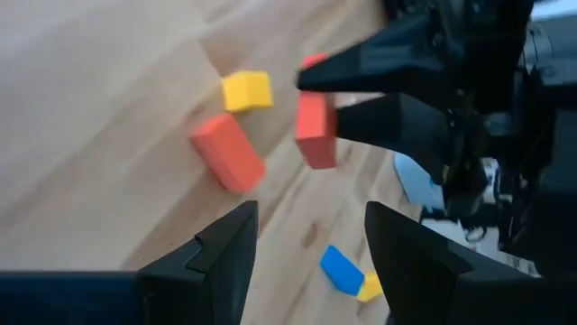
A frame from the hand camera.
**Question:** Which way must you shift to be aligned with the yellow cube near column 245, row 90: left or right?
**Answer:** Compared with the jaws, the yellow cube near column 245, row 90 is off to the left.

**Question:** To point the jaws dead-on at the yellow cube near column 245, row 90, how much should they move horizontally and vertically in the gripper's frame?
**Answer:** To center the yellow cube near column 245, row 90 on the tool axis, the gripper moves 4.9 cm left and 3.0 cm up.

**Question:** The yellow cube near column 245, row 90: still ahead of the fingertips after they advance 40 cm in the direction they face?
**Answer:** nope

